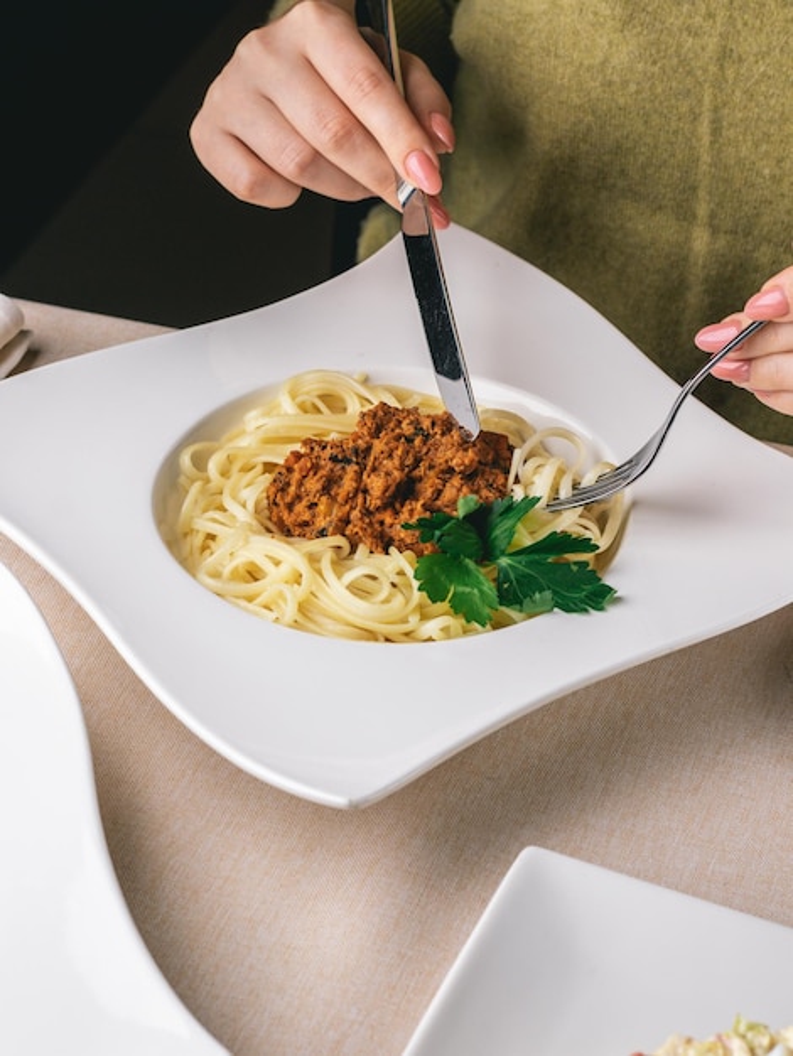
Operator: What's the spatial distance between the parsley sprig at (501,567) and the meat sauce at (385,478)? (in centimetres) Round it. Leave out the unit.
Robot: 7
Operator: Tell me if the pasta is beyond 54 cm from the camera.
Robot: yes
Operator: Looking at this photo, what's the depth of the fork? (in centimetres) Round it. Leave out the unit.
Robot: 71
Operator: Depth to the meat sauce, please. (in centimetres) Round it. Leave out the unit.
Robot: 70
Operator: Work out whether the spot at (469,188) or the spot at (468,599) is the more distant one.
Robot: spot at (469,188)
